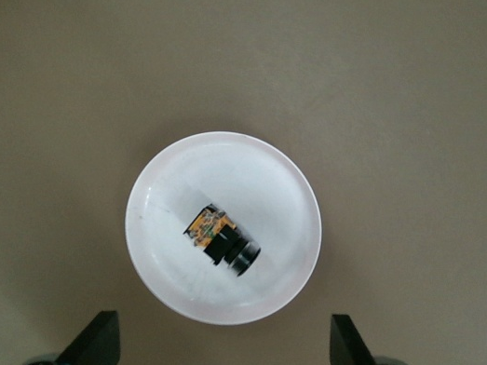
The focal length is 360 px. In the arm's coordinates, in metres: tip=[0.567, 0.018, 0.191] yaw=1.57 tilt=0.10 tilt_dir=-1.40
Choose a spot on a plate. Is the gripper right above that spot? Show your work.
Plate: pixel (181, 273)
Spot straight below the gripper: (257, 228)
Offset right in the image ~ -0.077 m
Offset up in the image ~ -0.047 m
Image right, in the arm's axes = (cos(yaw), sin(yaw)) = (cos(1.57), sin(1.57)) = (0.001, 1.000)
Image up, in the arm's axes = (-sin(yaw), cos(yaw)) = (-1.000, 0.001)
Move = offset right * image right + offset up * image up = -0.077 * (0.001, 1.000) + (-0.047) * (-1.000, 0.001) = (0.047, -0.077) m
New position = tip + move = (0.567, 0.018) + (0.047, -0.077) = (0.614, -0.059) m
Distance to move = sqrt(0.047**2 + (-0.077)**2) = 0.090 m
Lined up (within 0.02 m)? 0.090 >= 0.02, so no
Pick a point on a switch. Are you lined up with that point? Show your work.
Switch: pixel (223, 239)
Spot straight below the gripper: (257, 228)
Offset right in the image ~ -0.029 m
Offset up in the image ~ -0.005 m
Image right, in the arm's axes = (cos(yaw), sin(yaw)) = (cos(1.57), sin(1.57)) = (0.001, 1.000)
Image up, in the arm's axes = (-sin(yaw), cos(yaw)) = (-1.000, 0.001)
Move = offset right * image right + offset up * image up = -0.029 * (0.001, 1.000) + (-0.005) * (-1.000, 0.001) = (0.005, -0.029) m
New position = tip + move = (0.567, 0.018) + (0.005, -0.029) = (0.572, -0.011) m
Distance to move = sqrt(0.005**2 + (-0.029)**2) = 0.029 m
Lined up (within 0.02 m)? 0.029 >= 0.02, so no
